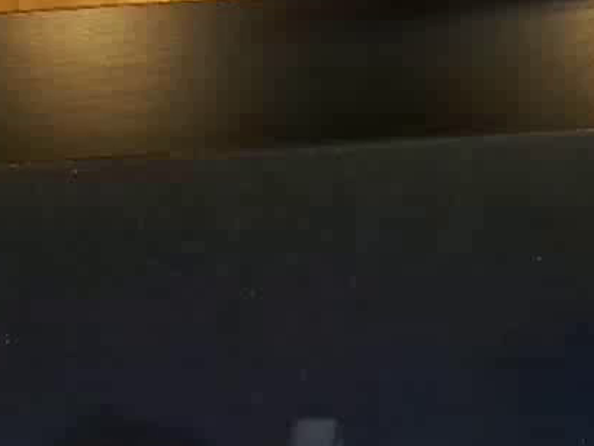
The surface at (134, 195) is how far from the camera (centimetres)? Depth: 50.9 centimetres.
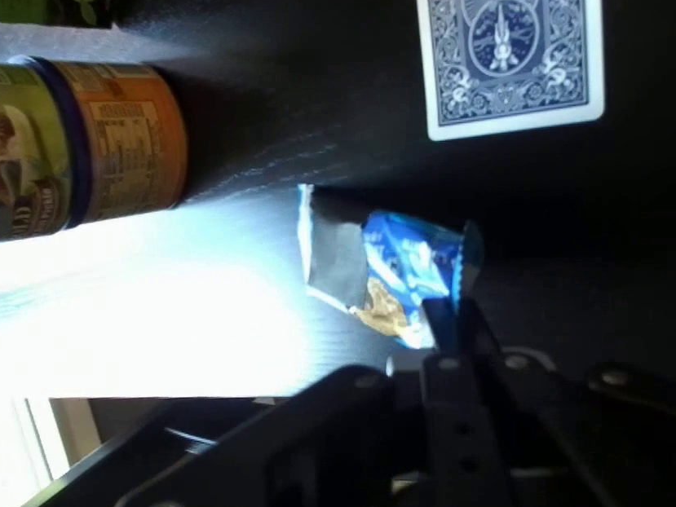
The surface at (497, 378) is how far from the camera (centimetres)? Depth: 12.1 centimetres.
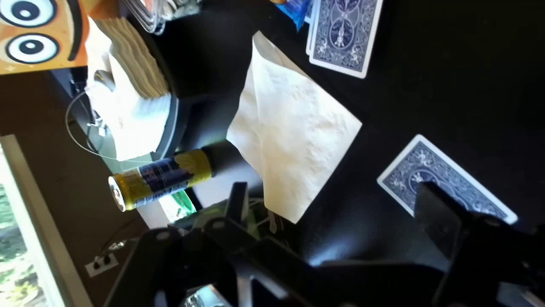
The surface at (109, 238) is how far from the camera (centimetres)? Depth: 136.4 centimetres.
